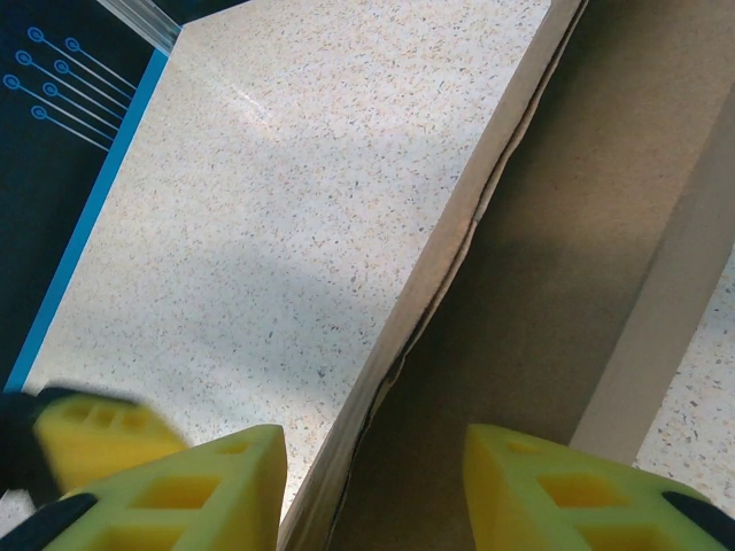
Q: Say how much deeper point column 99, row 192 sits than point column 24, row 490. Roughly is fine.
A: It's 466 mm deeper.
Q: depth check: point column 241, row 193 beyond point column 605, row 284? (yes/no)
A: yes
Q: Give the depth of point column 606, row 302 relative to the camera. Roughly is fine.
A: Its depth is about 107 mm.
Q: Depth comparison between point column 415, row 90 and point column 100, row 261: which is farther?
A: Point column 100, row 261, by depth.
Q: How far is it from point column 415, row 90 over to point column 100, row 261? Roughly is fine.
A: It comes to 445 mm.
